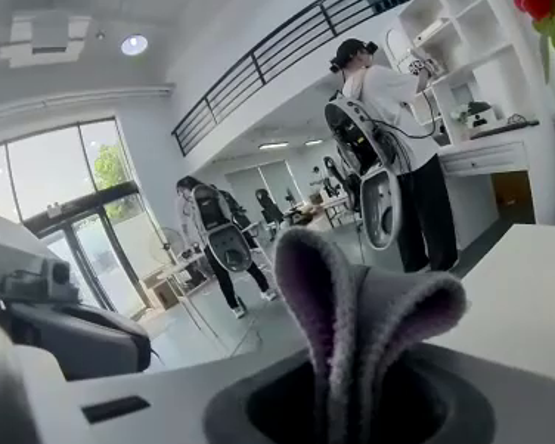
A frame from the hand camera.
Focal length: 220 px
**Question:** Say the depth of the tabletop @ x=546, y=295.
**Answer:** 0.3 feet

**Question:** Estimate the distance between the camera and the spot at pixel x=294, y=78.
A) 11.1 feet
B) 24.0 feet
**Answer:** A) 11.1 feet

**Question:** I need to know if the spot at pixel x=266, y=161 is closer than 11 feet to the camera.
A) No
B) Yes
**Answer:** A) No

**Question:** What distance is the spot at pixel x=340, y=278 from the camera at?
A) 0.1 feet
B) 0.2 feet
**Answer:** B) 0.2 feet

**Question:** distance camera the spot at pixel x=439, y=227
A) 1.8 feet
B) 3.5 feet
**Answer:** B) 3.5 feet

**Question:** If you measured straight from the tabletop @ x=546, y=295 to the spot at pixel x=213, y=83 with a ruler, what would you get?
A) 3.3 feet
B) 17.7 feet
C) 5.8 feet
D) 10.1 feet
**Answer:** B) 17.7 feet

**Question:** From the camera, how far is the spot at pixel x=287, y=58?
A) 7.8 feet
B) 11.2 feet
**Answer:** B) 11.2 feet

